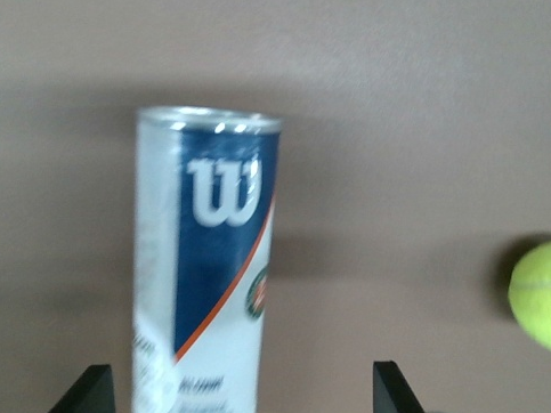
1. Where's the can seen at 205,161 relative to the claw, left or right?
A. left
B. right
A. left
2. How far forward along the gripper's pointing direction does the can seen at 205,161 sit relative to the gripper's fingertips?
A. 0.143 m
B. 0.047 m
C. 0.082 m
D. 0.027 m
B. 0.047 m
